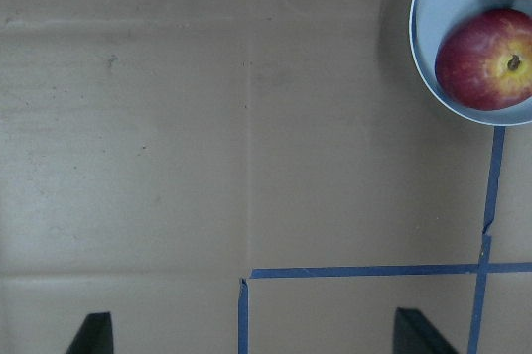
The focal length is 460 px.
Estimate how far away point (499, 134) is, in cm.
42.3
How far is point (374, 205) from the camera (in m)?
0.436
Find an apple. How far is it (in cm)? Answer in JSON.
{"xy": [484, 54], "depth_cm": 34.3}
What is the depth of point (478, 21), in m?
0.352
